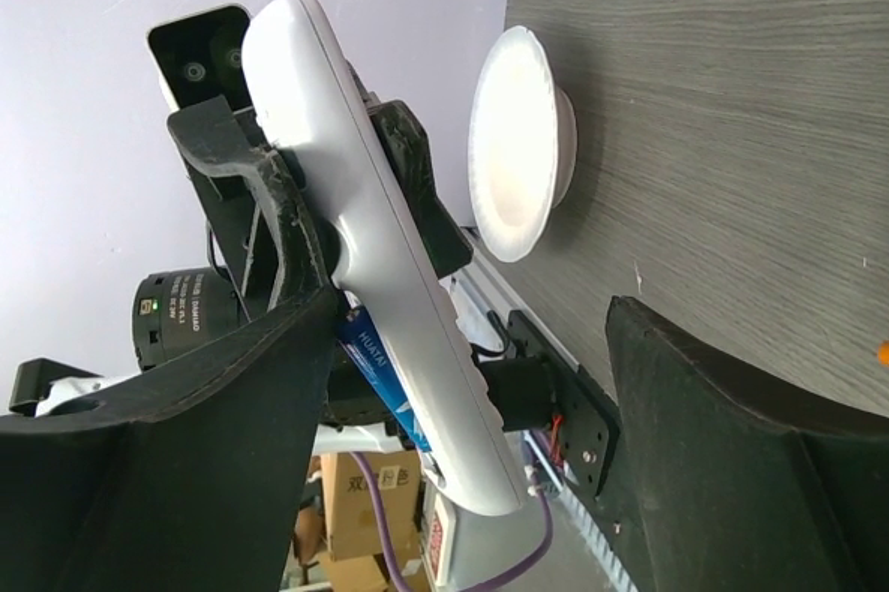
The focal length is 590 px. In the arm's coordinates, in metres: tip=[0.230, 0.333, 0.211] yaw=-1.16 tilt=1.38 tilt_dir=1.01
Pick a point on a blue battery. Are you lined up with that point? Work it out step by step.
Blue battery: pixel (357, 336)
Going straight down, the gripper lands at: (471, 302)
Offset right in the picture: about -0.006 m
Offset up in the picture: about -0.008 m
Picture right, in the arm's axes = (cos(yaw), sin(yaw)) = (cos(-1.16), sin(-1.16)) = (0.399, -0.917)
Picture up, in the arm's axes = (-sin(yaw), cos(yaw)) = (0.917, 0.399)
Move = offset right * picture right + offset up * picture up = -0.006 * (0.399, -0.917) + (-0.008) * (0.917, 0.399) = (-0.010, 0.002) m
New position = tip + move = (0.230, 0.333) + (-0.010, 0.002) = (0.220, 0.335) m
Distance to move = sqrt((-0.010)^2 + 0.002^2) = 0.010 m
Lined up (within 0.02 m)? 0.010 < 0.02, so yes
